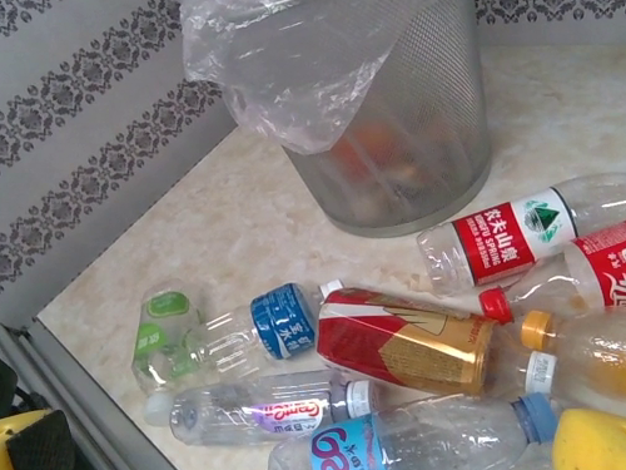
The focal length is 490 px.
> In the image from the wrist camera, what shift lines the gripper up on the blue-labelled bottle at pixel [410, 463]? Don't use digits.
Right by three inches / down by eight inches
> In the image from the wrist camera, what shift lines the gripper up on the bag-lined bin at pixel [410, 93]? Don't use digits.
Right by three inches / up by zero inches
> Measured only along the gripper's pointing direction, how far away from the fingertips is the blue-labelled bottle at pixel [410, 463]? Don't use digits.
Six inches
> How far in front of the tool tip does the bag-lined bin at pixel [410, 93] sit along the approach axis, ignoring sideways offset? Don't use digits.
Fourteen inches
